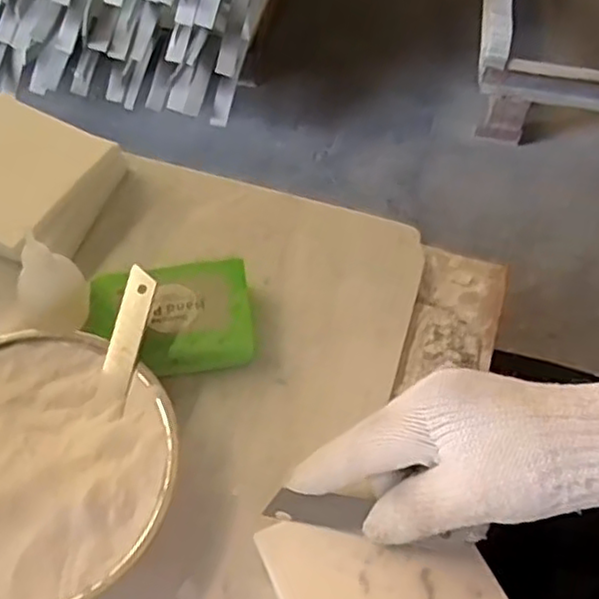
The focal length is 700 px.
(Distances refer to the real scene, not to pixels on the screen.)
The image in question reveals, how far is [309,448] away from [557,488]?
0.142 metres

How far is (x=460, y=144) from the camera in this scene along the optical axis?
1.759m

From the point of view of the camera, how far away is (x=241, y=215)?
482 mm

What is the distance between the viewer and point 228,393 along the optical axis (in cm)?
40.3

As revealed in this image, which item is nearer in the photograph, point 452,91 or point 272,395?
point 272,395

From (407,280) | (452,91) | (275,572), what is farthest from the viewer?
(452,91)

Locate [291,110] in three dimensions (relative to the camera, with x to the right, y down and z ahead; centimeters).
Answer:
(-2.0, -45.9, 172.1)

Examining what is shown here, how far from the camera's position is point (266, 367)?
1.362 feet

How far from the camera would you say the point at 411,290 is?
46.4 centimetres

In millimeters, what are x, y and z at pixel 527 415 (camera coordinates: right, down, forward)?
(98, 50, 306)

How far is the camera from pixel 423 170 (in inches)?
67.20

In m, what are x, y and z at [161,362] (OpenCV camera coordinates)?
(-0.079, 0.036, 0.401)

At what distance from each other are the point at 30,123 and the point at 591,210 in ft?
4.702

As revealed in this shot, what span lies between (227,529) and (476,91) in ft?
5.119

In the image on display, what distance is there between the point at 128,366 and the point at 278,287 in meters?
0.120

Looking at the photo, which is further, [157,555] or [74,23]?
[74,23]

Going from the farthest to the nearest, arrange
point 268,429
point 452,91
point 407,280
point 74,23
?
point 452,91
point 74,23
point 407,280
point 268,429

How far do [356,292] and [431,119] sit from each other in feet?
4.595

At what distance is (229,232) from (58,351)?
14.7 cm

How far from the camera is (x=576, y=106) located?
5.497ft

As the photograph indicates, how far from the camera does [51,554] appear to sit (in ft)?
1.050

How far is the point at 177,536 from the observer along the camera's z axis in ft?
1.194

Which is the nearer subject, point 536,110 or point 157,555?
point 157,555
